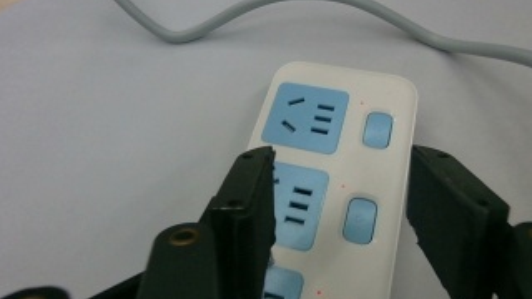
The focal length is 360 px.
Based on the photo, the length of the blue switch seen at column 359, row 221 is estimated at 0.017 m.
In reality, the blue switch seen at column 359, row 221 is 0.011 m wide.
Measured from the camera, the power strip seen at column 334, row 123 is 0.165 m away.
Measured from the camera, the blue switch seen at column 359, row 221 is 0.145 m away.
